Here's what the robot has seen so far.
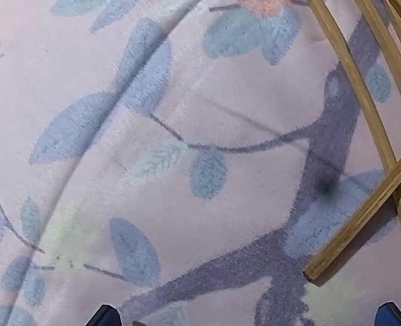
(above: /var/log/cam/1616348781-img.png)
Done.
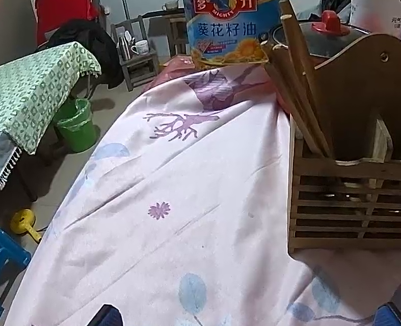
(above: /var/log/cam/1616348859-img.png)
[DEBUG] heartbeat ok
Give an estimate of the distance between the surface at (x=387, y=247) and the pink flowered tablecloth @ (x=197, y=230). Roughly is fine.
20cm
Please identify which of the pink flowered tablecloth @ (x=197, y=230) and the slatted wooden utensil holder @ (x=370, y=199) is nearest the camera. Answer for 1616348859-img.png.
the slatted wooden utensil holder
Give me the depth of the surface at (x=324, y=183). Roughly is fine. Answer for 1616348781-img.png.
12cm
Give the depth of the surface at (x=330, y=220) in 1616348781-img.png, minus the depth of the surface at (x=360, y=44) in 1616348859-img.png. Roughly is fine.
-9cm
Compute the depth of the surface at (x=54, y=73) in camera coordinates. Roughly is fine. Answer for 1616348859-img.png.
154cm
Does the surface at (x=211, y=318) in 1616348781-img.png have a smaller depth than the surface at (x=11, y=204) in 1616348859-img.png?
yes
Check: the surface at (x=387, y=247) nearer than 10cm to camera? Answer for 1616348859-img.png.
no
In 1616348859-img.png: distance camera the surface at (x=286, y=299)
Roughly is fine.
25cm
